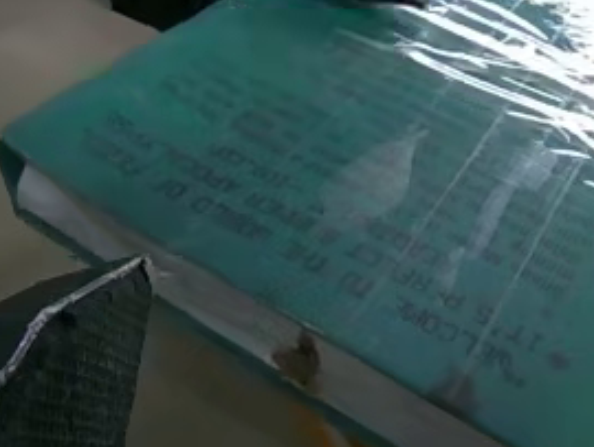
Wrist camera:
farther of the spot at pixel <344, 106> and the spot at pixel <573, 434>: the spot at pixel <344, 106>
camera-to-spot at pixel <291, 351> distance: 168 millimeters
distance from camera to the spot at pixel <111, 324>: 92 millimeters
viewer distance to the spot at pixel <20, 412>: 73 millimeters
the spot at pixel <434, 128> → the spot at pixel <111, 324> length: 126 millimeters
